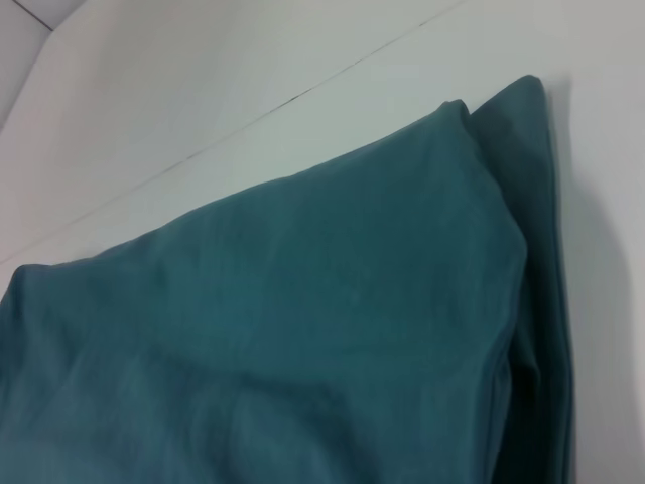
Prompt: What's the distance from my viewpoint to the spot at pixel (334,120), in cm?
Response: 40.3 cm

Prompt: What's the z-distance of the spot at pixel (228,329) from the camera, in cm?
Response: 35.4 cm

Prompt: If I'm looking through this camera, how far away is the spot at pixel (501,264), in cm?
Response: 25.6 cm

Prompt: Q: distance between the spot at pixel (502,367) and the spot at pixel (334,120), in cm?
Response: 22.0 cm

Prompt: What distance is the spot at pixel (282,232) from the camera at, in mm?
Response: 366 mm

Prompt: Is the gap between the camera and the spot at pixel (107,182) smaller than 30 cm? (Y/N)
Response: N

